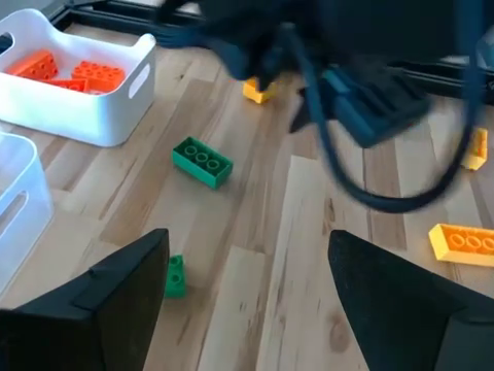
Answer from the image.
- Would shoving the red-orange block located at (x=35, y=67) leftward bring it closer to the middle of the picture?
= no
- If someone pokes the left side of the green block located at (x=200, y=161) from the camera's perspective, does it slide closer or farther with respect to the red-orange block located at (x=35, y=67)?
= farther
